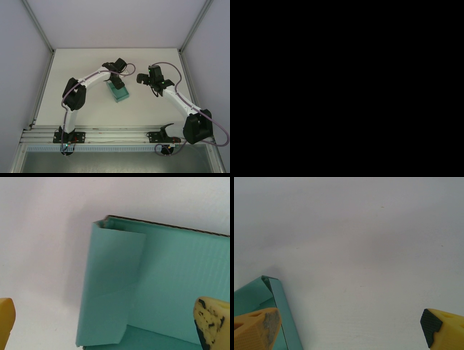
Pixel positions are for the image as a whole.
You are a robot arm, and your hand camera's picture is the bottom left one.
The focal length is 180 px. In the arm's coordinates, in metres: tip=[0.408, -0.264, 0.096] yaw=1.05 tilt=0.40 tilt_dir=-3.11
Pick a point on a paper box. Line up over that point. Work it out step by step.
Paper box: pixel (176, 277)
Going straight down, the gripper lands at: (116, 281)
Offset right in the image ≈ 0.047 m
Offset up in the image ≈ -0.005 m (measured in the arm's xy plane; from this camera angle, the point appears above the landing spot)
Image right, in the arm's axes = (cos(yaw), sin(yaw)) = (cos(1.05), sin(1.05)) = (0.498, 0.867)
Image up, in the arm's axes = (-sin(yaw), cos(yaw)) = (-0.867, 0.498)
Move = offset right * image right + offset up * image up = 0.047 * (0.498, 0.867) + (-0.005) * (-0.867, 0.498) = (0.028, 0.038) m
Target = tip + move = (0.408, -0.264) + (0.028, 0.038) = (0.436, -0.226) m
Length of the move = sqrt(0.028^2 + 0.038^2) = 0.047 m
Already lined up (within 0.02 m)? 0.047 >= 0.02, so no
